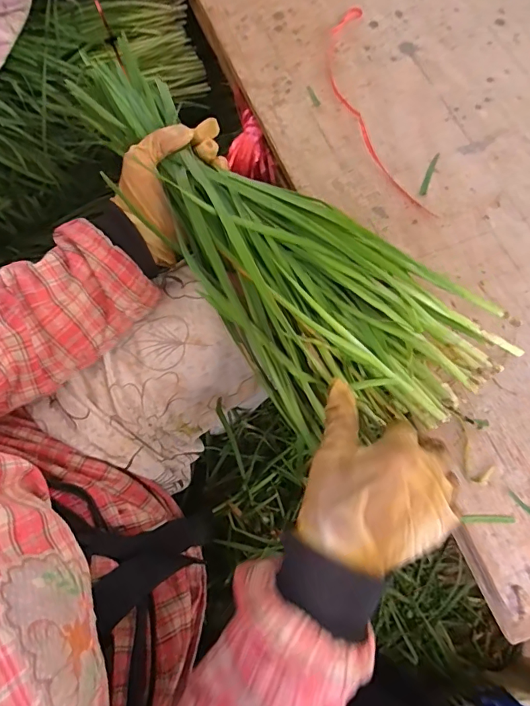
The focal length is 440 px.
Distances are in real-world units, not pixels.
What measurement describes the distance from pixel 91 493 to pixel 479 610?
63.5 cm

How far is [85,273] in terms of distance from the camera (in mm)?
350

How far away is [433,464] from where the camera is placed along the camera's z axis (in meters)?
0.287

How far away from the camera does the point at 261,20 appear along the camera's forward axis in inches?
21.57

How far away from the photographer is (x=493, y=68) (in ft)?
1.716

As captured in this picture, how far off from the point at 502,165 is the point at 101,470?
0.510 m

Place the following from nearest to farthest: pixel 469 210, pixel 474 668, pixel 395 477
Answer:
pixel 395 477 → pixel 469 210 → pixel 474 668

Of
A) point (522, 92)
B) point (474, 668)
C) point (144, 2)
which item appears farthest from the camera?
point (474, 668)

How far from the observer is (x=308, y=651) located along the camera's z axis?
231mm

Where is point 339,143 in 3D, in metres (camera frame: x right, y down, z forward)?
(0.081, -0.231, 0.489)

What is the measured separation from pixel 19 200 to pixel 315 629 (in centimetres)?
68.4

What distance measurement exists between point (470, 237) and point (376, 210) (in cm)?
9.7

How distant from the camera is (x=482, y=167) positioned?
0.481 meters

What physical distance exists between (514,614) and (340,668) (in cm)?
20.3

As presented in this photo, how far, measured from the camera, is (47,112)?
1.946ft

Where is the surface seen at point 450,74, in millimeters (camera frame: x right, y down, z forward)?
(215, -326, 522)

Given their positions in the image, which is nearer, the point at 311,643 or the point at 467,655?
the point at 311,643

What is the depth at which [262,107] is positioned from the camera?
50.4 centimetres

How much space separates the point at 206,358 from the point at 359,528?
0.688 ft

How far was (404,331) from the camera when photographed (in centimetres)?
33.5

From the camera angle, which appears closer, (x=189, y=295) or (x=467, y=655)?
(x=189, y=295)

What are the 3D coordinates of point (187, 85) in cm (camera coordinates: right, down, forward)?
(-11.9, -41.2, 67.4)

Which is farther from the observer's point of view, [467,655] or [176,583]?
[467,655]
